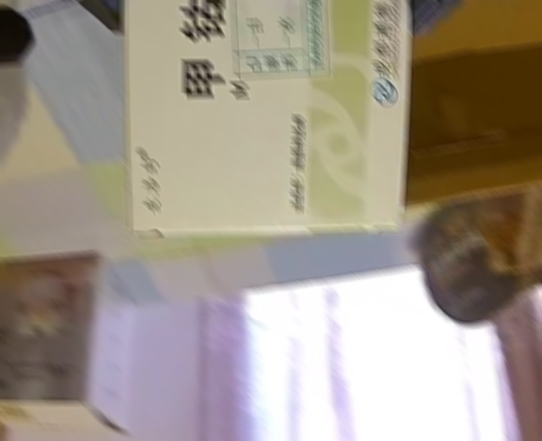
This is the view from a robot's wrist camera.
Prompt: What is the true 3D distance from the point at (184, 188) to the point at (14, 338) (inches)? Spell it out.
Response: Twenty-three inches

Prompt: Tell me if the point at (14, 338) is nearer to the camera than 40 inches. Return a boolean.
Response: True

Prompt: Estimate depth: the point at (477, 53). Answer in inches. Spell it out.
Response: Seventeen inches

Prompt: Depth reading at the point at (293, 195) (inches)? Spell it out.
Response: Five inches

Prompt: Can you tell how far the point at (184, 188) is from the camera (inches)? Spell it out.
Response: Five inches

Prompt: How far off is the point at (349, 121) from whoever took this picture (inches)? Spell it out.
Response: Five inches

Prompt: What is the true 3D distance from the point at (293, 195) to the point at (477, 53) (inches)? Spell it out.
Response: Fourteen inches

